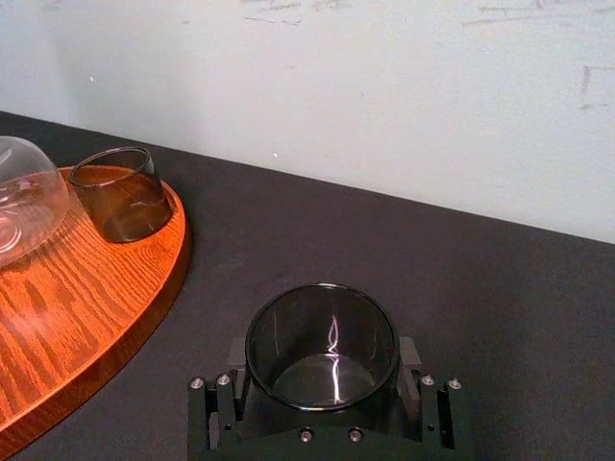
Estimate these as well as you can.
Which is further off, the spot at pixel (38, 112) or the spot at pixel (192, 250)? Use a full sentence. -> Given the spot at pixel (38, 112) and the spot at pixel (192, 250), the farther one from the lens is the spot at pixel (38, 112).
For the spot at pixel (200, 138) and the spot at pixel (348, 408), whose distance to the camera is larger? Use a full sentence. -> Of the spot at pixel (200, 138) and the spot at pixel (348, 408), the one with the larger depth is the spot at pixel (200, 138).
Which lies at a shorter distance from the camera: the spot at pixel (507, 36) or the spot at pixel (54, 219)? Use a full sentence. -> Of the spot at pixel (507, 36) and the spot at pixel (54, 219), nearest the camera position is the spot at pixel (507, 36).
